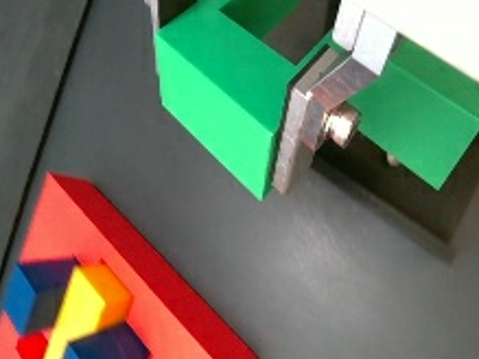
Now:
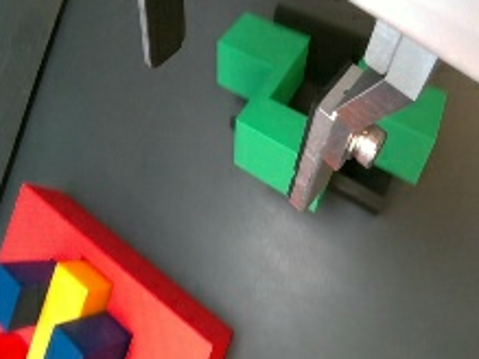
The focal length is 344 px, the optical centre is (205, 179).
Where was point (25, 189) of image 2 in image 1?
[50, 179]
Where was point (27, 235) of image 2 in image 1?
[51, 227]
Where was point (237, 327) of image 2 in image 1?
[264, 355]
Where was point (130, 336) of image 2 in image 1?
[147, 352]
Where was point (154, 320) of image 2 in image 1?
[173, 342]
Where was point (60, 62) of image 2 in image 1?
[91, 42]
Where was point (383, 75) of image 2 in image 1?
on the gripper
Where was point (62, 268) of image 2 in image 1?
[80, 273]
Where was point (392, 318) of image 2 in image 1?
out of view
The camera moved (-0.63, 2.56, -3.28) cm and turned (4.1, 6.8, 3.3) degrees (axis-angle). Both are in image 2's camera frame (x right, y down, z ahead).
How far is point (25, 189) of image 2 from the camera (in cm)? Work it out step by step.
Match in image 1: (50, 179)
Lens distortion: small
With the camera's turn undone = (50, 179) rotated by (-4.1, -6.8, -3.3) degrees = (-2, 215)
Shift in x = -2 − 25 = -27 px
Pixels from centre = -2 − 205 = -207 px
Depth = (focal length × move right − pixels from centre × move ahead) / shift = (344 × (-0.63) − (-207) × (-3.28)) / (-27) = (-216.72 − 678.96) / (-27) = -895.68 / (-27) = 33.2 cm
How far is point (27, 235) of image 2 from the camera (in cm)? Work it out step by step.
Match in image 1: (51, 227)
Lens distortion: small, but non-square pixels can throw off triangulation
Depth by eye ≈ 33.5 cm
